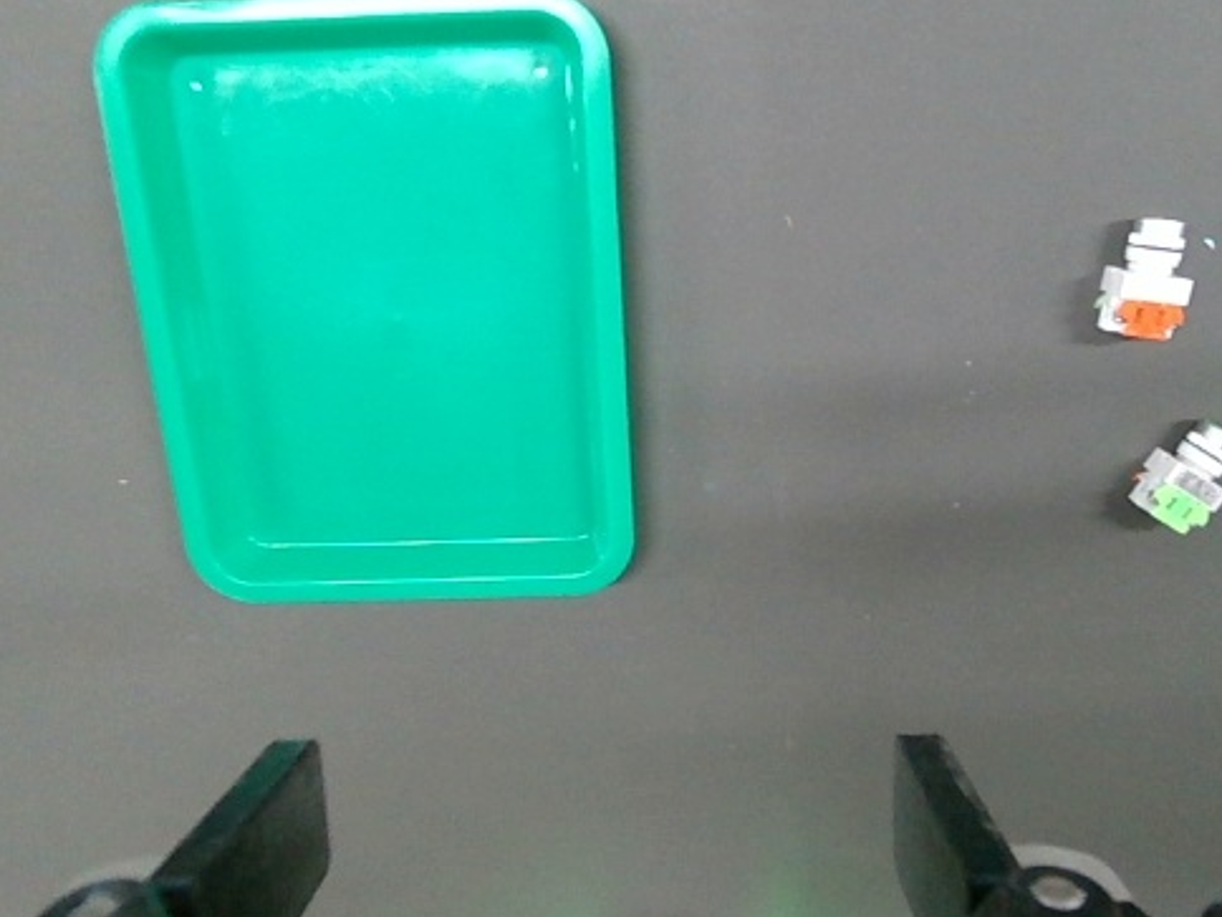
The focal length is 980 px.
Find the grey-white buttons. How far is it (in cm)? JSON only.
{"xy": [1150, 286], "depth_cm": 52.1}
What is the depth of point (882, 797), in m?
0.648
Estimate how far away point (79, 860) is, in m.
0.674
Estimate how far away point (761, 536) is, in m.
0.595
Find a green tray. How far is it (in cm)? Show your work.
Position in the image: (374, 296)
Endpoints: (138, 309), (624, 286)
Size in the image = √((624 − 138)² + (309 − 286)²) = 487 px
Real size ≈ 26.6 cm
Depth = focal length × real size / size in the image = 980 × 26.6 / 487 = 53.5 cm
